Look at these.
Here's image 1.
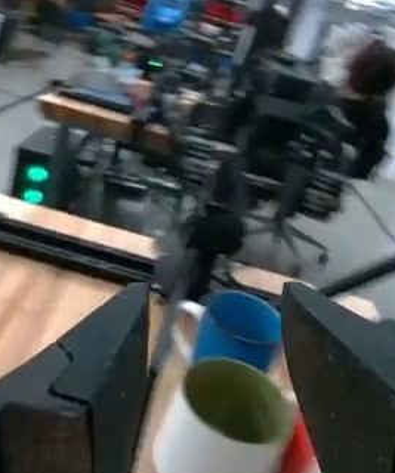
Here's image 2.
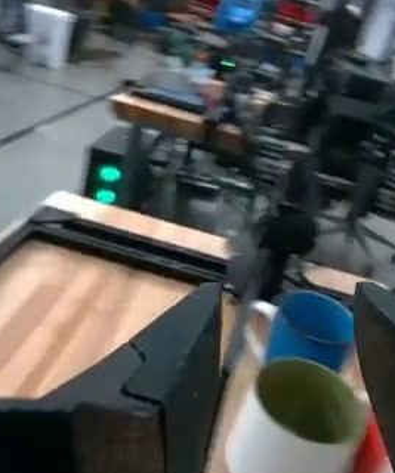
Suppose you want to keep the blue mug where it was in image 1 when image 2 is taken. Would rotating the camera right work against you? no
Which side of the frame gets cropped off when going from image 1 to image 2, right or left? right
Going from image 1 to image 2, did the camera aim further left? yes
